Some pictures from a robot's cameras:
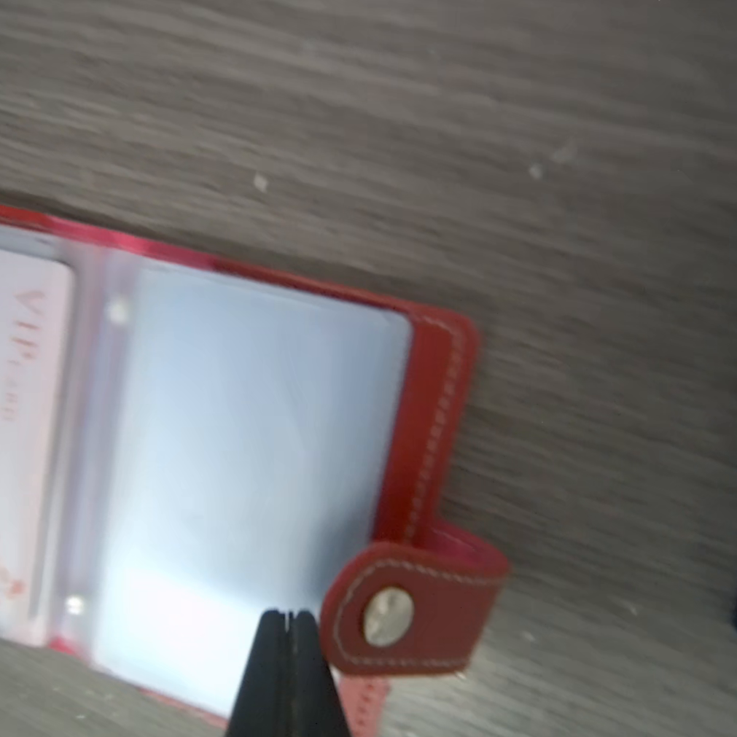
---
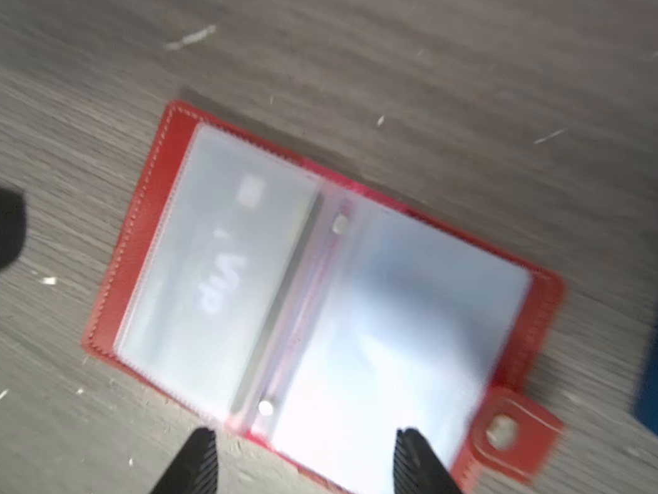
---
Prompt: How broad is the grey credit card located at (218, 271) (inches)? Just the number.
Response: 2.2

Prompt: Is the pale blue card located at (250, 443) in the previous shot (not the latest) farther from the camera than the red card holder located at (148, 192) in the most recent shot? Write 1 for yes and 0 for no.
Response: 0

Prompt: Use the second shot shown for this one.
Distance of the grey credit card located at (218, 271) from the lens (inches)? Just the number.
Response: 6.6

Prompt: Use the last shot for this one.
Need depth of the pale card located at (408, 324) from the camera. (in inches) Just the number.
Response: 6.0

